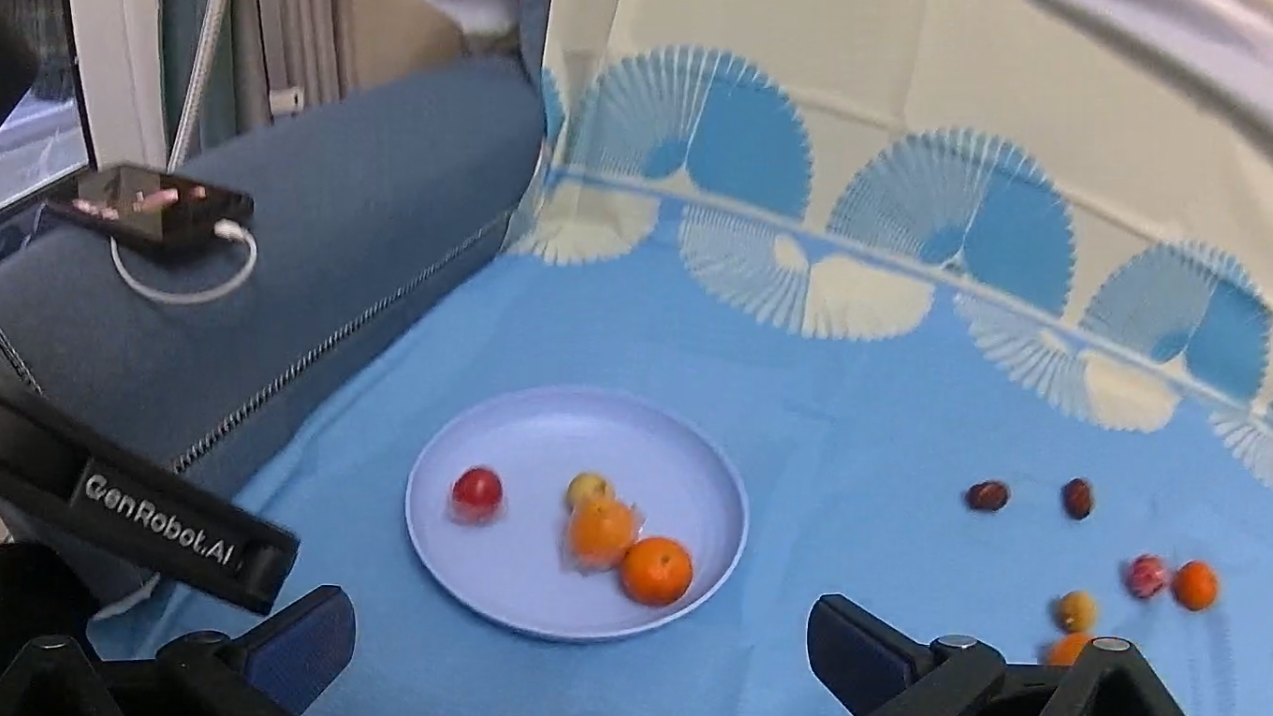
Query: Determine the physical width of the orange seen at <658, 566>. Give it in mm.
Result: Approx. 39 mm
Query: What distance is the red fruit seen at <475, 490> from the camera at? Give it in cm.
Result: Approx. 39.8 cm
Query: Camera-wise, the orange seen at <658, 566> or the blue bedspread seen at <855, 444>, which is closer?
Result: The orange
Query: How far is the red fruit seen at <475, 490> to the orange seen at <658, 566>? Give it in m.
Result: Approx. 0.113 m
